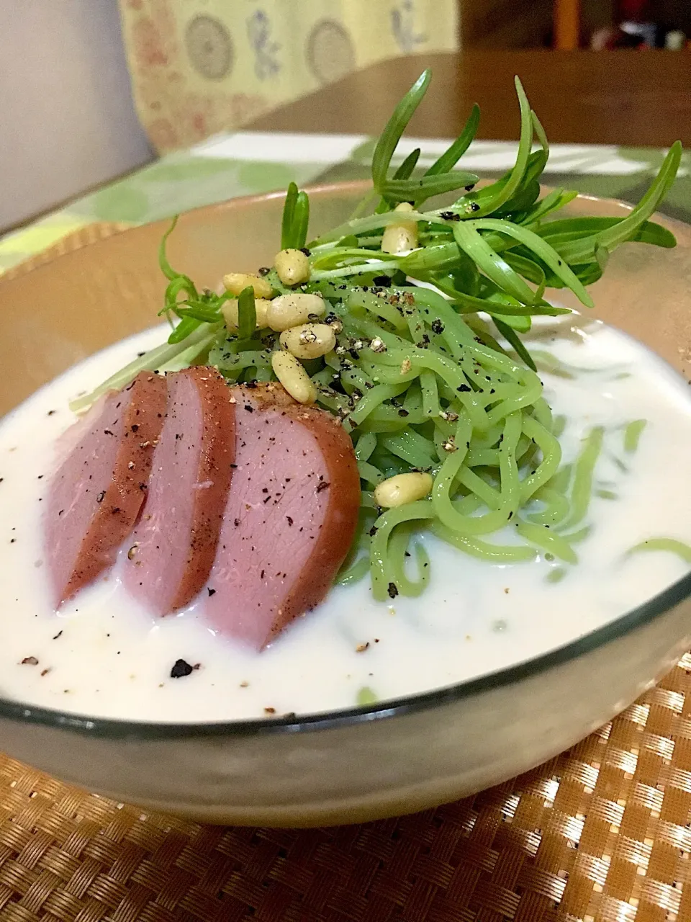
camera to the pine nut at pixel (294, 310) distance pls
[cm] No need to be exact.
28 centimeters from the camera.
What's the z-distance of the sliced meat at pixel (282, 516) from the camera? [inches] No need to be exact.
Roughly 10 inches.
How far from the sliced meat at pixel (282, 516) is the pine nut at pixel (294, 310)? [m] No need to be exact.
0.05 meters
